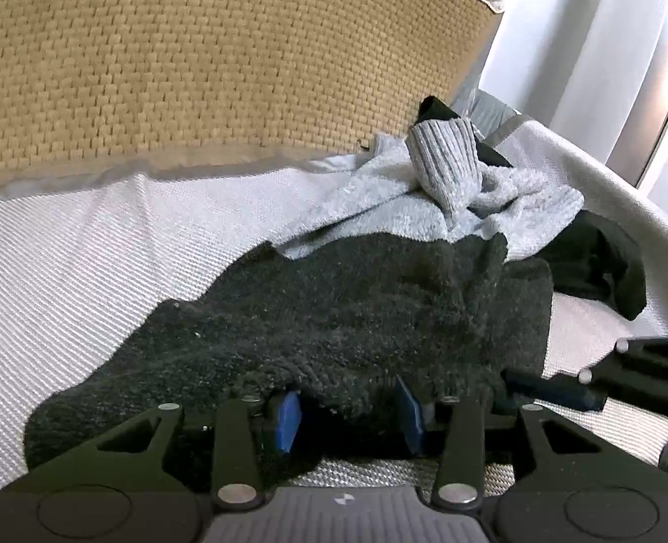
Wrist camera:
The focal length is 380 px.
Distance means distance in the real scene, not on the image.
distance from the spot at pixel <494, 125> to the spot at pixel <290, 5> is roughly 20 inches
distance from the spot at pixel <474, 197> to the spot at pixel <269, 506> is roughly 16 inches
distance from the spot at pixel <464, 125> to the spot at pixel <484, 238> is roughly 5 inches
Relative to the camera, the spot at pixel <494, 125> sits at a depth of 28 inches.
